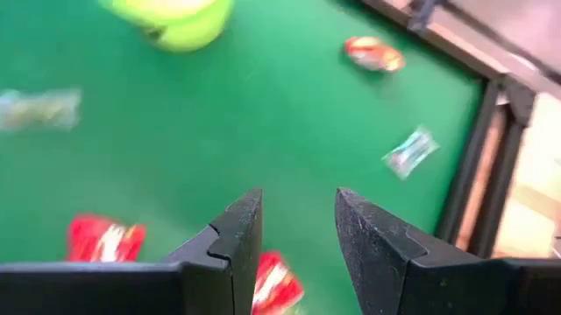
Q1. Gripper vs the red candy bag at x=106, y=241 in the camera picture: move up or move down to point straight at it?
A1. Down.

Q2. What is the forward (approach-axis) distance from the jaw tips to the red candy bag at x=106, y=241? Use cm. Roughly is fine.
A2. Approx. 14 cm.

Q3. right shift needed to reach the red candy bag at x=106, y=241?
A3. No.

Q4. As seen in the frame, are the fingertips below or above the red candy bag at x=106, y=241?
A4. Above.

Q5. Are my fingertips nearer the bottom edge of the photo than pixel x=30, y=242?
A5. No.

